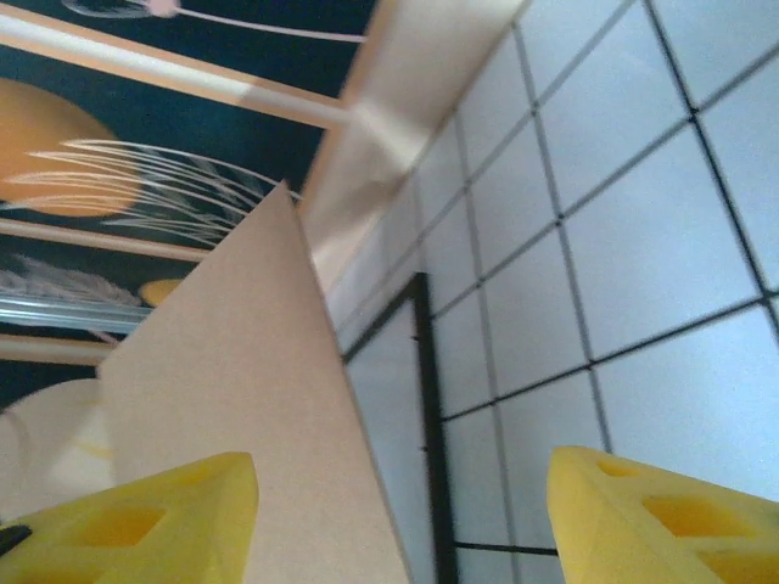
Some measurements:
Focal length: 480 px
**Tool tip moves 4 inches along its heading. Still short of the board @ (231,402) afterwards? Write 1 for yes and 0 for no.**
1

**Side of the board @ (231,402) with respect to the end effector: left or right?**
left

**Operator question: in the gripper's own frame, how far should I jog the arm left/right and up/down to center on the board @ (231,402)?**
4.1 inches left, then 4.9 inches down

